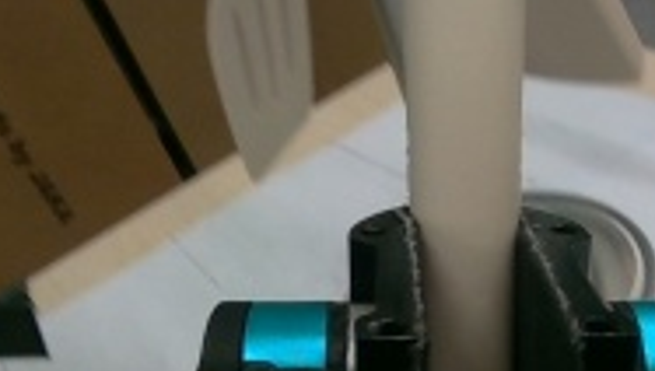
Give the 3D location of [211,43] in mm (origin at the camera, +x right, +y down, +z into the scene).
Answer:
(-43, -53, 296)

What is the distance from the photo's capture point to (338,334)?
0.08 metres

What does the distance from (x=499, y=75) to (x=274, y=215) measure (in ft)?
1.32

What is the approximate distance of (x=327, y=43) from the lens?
6.547 ft

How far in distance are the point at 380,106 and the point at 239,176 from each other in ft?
0.39

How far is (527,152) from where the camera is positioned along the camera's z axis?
1.436 feet

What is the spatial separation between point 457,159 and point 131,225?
522mm

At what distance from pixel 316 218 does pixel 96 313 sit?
144mm

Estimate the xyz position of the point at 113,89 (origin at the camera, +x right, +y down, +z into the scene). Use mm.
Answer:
(-501, -224, 1871)

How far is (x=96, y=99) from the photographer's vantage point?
1.86 meters

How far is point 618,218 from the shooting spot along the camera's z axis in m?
0.35

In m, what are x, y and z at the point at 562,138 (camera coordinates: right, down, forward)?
(0.137, -0.027, 0.436)

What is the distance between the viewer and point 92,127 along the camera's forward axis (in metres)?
1.88

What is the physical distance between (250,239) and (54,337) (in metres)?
0.13

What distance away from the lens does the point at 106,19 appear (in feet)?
6.01

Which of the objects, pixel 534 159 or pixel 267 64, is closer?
pixel 267 64

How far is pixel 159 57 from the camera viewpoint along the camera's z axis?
6.165 ft

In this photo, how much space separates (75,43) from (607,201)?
1.63 metres

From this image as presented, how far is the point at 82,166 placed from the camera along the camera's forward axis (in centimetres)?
189.5
